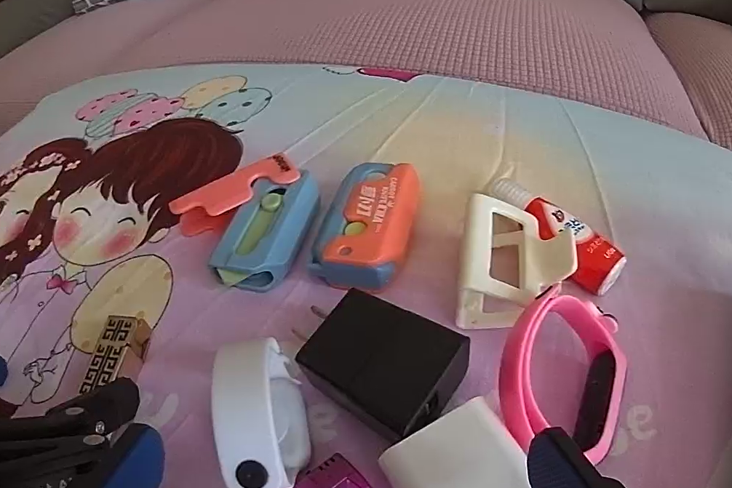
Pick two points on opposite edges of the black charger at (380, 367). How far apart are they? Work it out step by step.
True size ≈ 4.1 cm
Opposite edges: (349, 410), (419, 315)
Apparent size = √((419 − 349)² + (410 − 315)²) = 118 px
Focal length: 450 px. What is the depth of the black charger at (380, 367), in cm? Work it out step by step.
Distance = focal length × true size / apparent size = 450 × 4.1 / 118 = 15.6 cm
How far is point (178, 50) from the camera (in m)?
0.46
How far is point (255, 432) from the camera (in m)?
0.12
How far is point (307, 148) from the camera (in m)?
0.26
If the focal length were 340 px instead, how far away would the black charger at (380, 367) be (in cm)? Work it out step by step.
Distance = focal length × true size / apparent size = 340 × 4.1 / 118 = 11.8 cm
